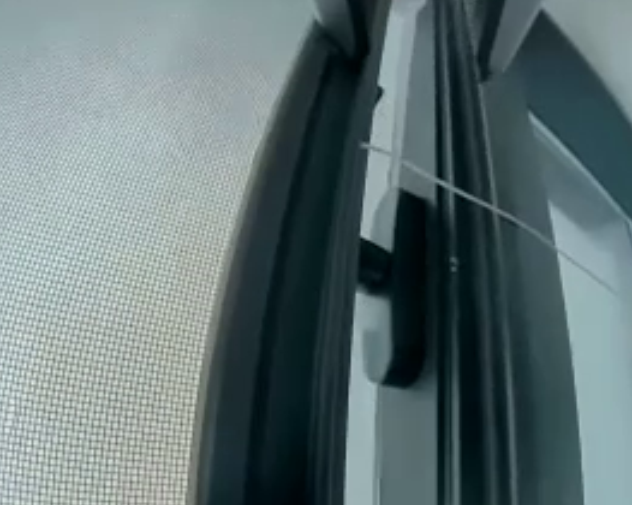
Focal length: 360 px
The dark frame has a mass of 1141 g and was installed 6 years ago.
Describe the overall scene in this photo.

The photo shows a close, tilted view of dark frames that look like part of a window or sliding door, with a fine mesh filling the left side. A black handle-like part sits in the gap between the frames, and a thin pale line stretches across toward the right. The picture is slightly blurry and has a cool, bluish-green tint.

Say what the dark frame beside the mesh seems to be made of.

Dark-coated metal, possibly aluminium.

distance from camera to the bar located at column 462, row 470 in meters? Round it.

Depth: 0.12 m.

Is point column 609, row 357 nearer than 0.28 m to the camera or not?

No.

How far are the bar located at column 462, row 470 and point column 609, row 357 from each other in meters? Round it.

Roughly 0.49 m in a straight line.

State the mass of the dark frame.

1141 g

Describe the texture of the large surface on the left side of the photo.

It has a fine, woven grid pattern of tiny squares.

